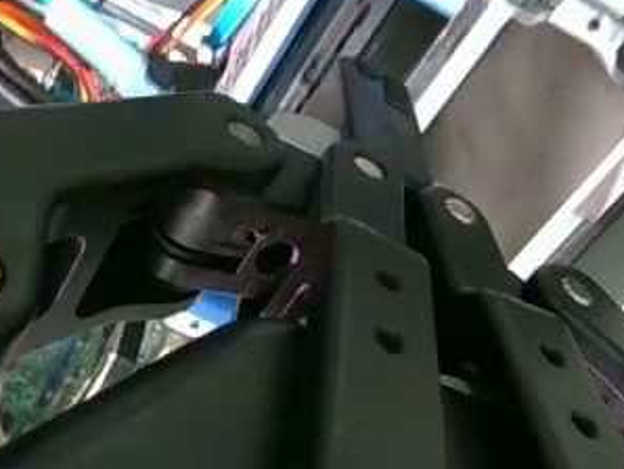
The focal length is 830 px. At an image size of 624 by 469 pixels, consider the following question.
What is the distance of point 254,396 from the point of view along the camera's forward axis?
81mm

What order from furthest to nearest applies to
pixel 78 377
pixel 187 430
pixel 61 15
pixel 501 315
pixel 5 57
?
pixel 78 377
pixel 5 57
pixel 61 15
pixel 501 315
pixel 187 430

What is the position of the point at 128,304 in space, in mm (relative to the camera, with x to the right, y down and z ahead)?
(-24, 9, 109)

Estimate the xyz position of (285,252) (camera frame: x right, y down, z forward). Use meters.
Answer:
(-0.004, 0.002, 0.117)

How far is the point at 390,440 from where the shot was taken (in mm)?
73

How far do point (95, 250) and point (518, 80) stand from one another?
0.752 feet

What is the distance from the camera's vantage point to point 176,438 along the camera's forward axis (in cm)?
7.3

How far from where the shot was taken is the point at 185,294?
0.369ft

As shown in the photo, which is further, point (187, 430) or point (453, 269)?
point (453, 269)

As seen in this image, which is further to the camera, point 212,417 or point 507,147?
point 507,147

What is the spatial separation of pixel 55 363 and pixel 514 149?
267mm

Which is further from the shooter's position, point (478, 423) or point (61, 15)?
point (61, 15)

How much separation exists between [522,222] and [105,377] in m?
0.183

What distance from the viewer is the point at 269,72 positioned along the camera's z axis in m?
0.198

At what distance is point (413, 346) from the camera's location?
86mm

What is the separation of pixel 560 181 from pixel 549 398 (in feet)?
0.535

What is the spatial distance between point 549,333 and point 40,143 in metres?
0.064

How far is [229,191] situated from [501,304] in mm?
37

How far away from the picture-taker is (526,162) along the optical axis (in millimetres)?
269

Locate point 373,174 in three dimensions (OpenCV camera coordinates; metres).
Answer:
(0.009, -0.009, 0.121)

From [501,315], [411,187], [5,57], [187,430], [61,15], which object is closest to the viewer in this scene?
[187,430]

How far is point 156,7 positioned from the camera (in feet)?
1.109

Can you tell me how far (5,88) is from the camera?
0.275m
